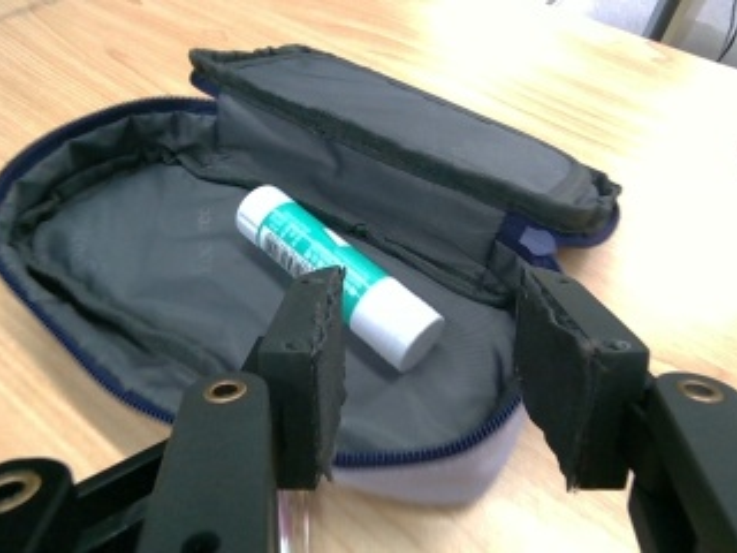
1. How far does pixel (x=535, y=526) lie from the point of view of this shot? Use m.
0.164 meters.
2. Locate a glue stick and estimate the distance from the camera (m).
(x=362, y=286), 0.184 meters
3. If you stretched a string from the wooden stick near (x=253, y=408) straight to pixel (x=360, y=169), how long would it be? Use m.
Wooden stick not visible.
